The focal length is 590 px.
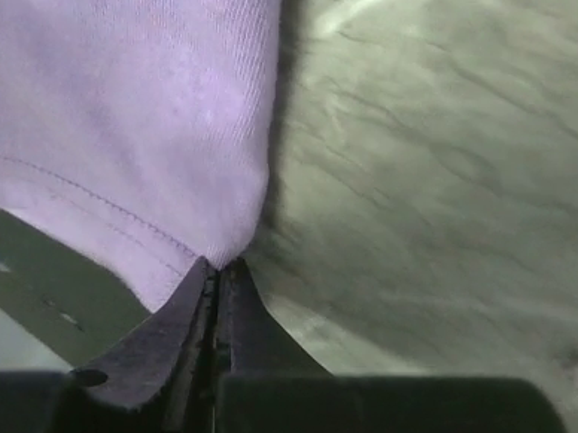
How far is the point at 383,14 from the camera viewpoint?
8.8 cm

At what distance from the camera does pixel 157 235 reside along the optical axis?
0.499 feet

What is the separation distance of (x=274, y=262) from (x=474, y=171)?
5.9 cm

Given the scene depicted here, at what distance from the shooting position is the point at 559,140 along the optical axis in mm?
87

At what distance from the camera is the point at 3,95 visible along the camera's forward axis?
5.87 inches

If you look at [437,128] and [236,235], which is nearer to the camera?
[437,128]

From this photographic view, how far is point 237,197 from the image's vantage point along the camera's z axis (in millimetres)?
123

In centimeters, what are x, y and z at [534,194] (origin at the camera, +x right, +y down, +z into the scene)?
(3.8, -0.4, 9.5)

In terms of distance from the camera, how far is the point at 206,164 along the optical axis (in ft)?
0.398

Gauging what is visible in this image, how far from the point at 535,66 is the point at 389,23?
0.070ft

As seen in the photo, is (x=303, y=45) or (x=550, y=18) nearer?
(x=550, y=18)

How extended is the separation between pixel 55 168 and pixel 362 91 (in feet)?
0.328

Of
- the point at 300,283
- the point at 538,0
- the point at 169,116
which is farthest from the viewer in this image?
the point at 300,283

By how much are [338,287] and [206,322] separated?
44 mm

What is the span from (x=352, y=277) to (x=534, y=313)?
37 millimetres

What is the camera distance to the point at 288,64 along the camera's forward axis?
0.103 m

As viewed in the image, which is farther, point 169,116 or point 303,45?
point 169,116

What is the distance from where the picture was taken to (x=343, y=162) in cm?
11.1

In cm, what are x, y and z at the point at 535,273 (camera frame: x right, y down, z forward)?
(4.2, 1.0, 10.5)

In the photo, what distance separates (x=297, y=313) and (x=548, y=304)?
0.063 metres

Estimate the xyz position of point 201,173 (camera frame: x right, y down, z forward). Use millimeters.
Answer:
(-19, -9, 124)

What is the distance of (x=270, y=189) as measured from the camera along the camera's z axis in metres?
0.127

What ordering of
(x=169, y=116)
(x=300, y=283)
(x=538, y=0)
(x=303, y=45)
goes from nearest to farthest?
1. (x=538, y=0)
2. (x=303, y=45)
3. (x=169, y=116)
4. (x=300, y=283)
